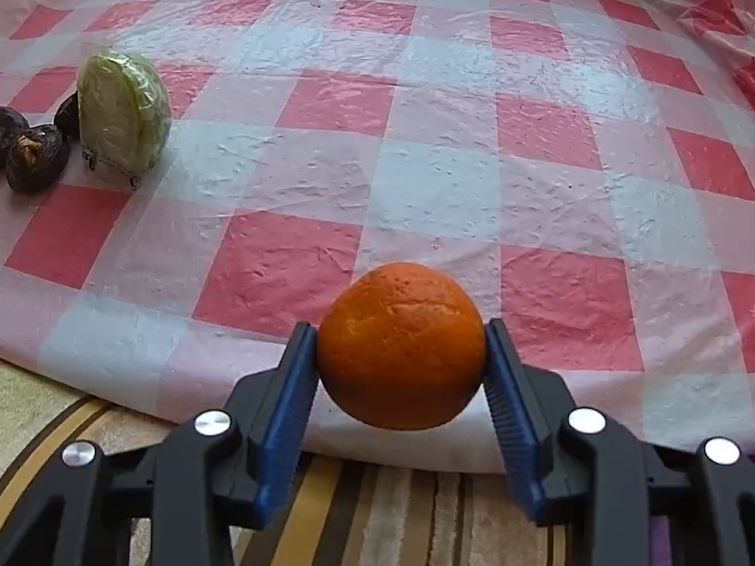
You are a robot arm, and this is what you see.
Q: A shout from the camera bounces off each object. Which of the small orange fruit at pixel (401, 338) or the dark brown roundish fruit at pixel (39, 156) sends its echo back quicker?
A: the small orange fruit
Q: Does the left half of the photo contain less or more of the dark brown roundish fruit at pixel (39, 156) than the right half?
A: more
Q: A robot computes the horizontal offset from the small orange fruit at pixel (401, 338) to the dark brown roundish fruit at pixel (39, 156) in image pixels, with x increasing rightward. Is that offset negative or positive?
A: negative
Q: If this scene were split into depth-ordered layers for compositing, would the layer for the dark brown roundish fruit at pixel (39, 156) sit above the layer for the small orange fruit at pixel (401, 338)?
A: no
